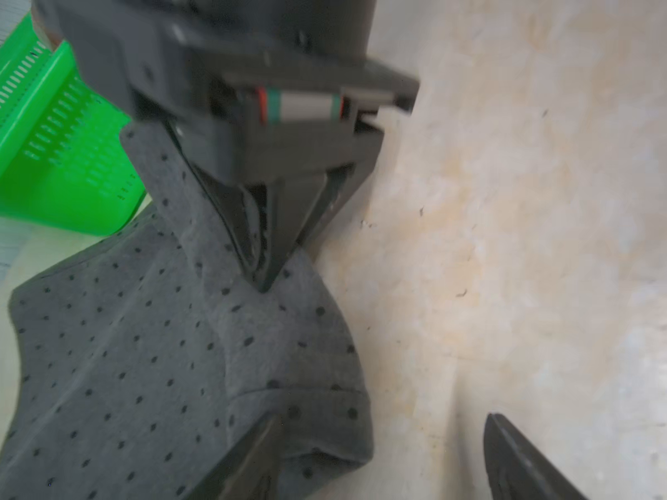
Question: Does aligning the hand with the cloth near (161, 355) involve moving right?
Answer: Nope

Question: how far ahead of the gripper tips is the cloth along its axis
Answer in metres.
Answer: 0.068

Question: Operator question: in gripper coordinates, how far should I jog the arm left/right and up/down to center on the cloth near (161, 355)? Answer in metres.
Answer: left: 0.131, down: 0.040

